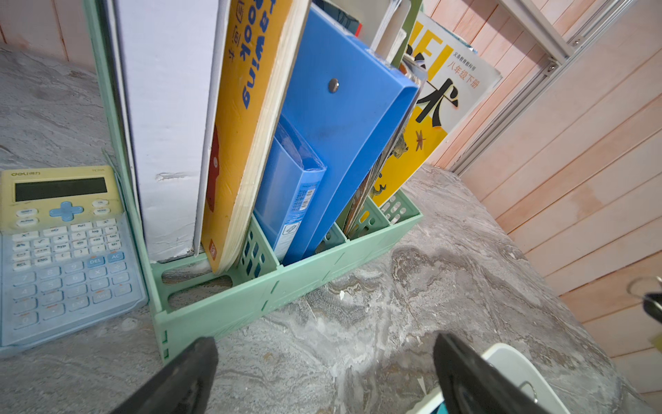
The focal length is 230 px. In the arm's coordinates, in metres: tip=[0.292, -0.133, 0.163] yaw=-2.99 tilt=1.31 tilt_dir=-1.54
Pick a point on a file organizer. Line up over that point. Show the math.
File organizer: at (226, 311)
Going straight down, the gripper lands at: (251, 409)
Gap right in the picture ≈ -0.041 m
Gap up in the picture ≈ 0.044 m
Picture right, in the arm's axes = (cos(yaw), sin(yaw)) = (cos(-2.99), sin(-2.99)) = (-0.989, -0.151)
Picture up, in the arm's axes = (-sin(yaw), cos(yaw)) = (0.151, -0.989)
Move = gap right × picture right + gap up × picture up = -0.041 × (-0.989, -0.151) + 0.044 × (0.151, -0.989) = (0.047, -0.037) m
Target = tip + move = (0.292, -0.133) + (0.047, -0.037) = (0.339, -0.170) m
Distance to move = √(0.047² + (-0.037)²) = 0.060 m
Lined up before moving (within 0.02 m)? 0.060 ≥ 0.02, so no
